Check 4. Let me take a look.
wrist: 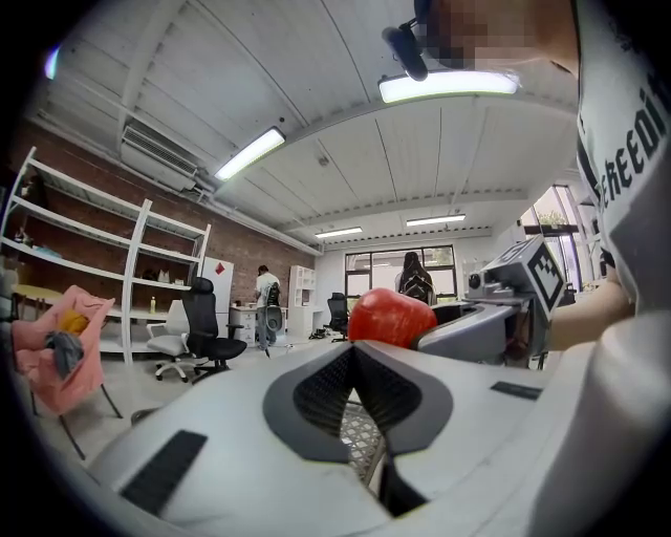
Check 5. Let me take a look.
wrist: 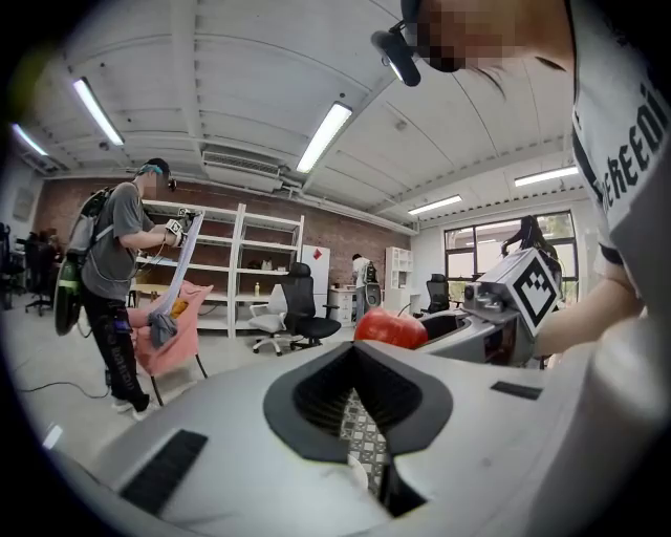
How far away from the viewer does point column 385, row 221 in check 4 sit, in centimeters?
The camera is 334 cm from point column 385, row 221 in check 4.

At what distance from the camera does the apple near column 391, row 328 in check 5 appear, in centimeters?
About 14 cm.

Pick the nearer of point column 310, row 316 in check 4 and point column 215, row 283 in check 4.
Should be point column 215, row 283 in check 4.

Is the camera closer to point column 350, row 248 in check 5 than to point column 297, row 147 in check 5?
no

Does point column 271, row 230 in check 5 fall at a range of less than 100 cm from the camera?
no

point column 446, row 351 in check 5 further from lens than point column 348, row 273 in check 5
no

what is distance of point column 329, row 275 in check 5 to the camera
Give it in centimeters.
Point column 329, row 275 in check 5 sits about 307 cm away.

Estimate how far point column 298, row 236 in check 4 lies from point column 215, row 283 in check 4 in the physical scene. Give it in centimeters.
Somewhere around 259 cm.

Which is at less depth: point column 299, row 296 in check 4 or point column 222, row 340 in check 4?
Point column 222, row 340 in check 4 is nearer.

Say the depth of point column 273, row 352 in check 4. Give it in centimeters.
Depth: 213 cm.

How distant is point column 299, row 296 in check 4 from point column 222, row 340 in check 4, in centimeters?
I'd say 257 cm.

